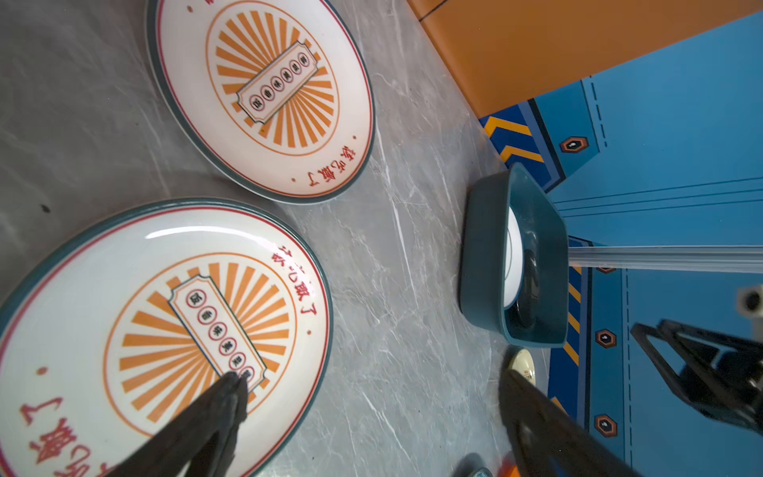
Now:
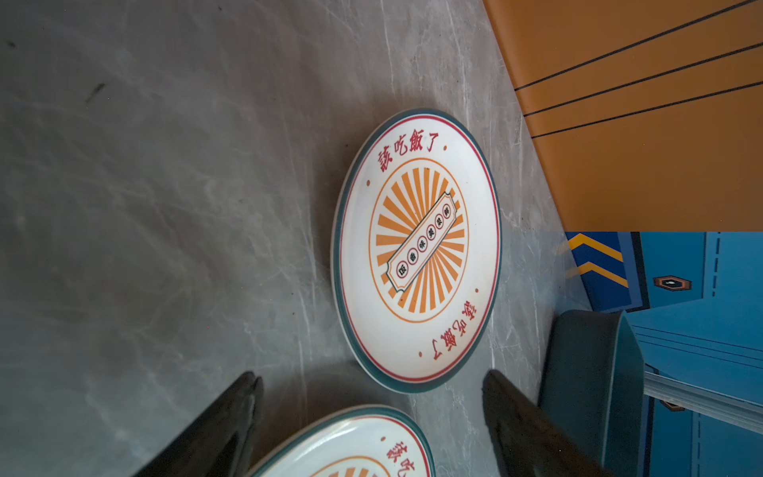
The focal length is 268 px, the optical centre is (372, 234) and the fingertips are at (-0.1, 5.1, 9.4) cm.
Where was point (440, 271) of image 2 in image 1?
[307, 114]
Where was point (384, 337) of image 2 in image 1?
[243, 155]
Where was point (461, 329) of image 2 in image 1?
[341, 167]
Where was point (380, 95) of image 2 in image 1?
out of view
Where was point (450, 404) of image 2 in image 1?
[349, 240]
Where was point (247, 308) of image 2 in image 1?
[79, 109]
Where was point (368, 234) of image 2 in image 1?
[205, 61]
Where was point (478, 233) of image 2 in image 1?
[347, 86]
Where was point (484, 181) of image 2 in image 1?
[341, 34]
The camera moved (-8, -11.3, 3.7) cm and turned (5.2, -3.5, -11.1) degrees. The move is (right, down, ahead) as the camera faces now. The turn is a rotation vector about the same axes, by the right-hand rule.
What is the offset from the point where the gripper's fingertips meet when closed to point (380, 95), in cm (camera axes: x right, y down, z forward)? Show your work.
Match in image 1: out of view, so can't triangulate
Depth ≈ 17.8 cm
Right of the camera ≈ 0.6 cm
Down from the camera ≈ -8.6 cm
From the fingertips = (right, down, depth) - fingertips = (0.6, -8.6, 17.8) - (-0.1, 5.1, 9.4) = (0.7, -13.7, 8.4) cm
Between the fingers? no
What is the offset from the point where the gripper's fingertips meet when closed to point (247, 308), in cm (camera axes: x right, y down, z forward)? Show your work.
Match in image 1: (79, 109)
Lens distortion: small
Without the rotation = (79, 109) rotated by (-5.2, 3.5, 11.1) degrees = (148, 97)
Parallax in y = 97 - 308 = -211 px
Pixels from centre = 97 - 234 = -137 px
Depth = (focal length * move down - pixels from centre * move ahead) / parallax = (268 * (-11.3) - (-137) * 3.7) / (-211) = (-3028.4 - (-506.9)) / (-211) = -2521.5 / (-211) = 12.0 cm
Right of the camera ≈ -5.5 cm
Down from the camera ≈ 3.1 cm
From the fingertips = (right, down, depth) - fingertips = (-5.5, 3.1, 12.0) - (-0.1, 5.1, 9.4) = (-5.4, -2.0, 2.6) cm
Between the fingers? no
